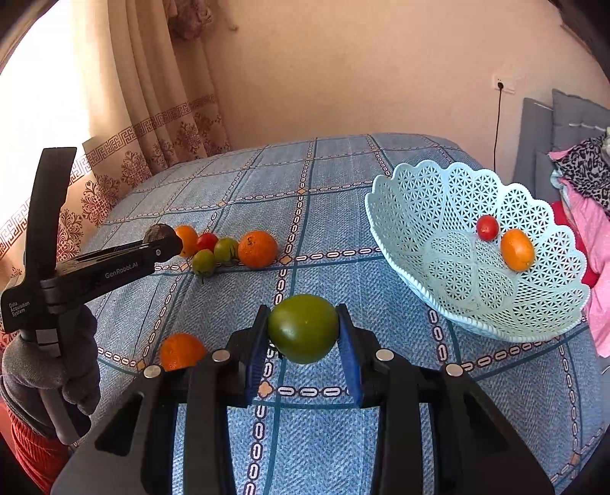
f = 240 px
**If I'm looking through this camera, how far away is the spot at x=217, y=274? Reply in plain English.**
239 mm or so.

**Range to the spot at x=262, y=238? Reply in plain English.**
About 222 mm.

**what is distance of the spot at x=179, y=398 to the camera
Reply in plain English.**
Roughly 62 mm.

